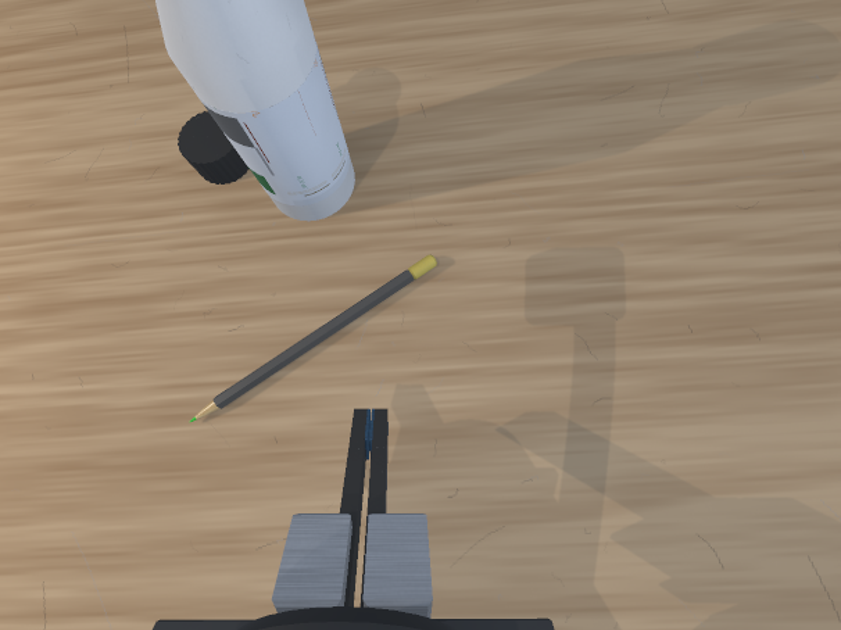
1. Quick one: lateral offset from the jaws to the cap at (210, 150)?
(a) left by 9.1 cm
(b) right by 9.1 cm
a
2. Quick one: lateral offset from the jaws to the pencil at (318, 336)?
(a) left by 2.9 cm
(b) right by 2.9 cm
a
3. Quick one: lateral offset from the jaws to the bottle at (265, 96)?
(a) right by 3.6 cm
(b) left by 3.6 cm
b
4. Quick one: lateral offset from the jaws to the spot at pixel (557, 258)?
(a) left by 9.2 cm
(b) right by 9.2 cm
b
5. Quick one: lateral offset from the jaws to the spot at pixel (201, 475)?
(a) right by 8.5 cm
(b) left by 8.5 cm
b
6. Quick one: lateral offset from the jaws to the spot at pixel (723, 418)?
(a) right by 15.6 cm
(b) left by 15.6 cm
a
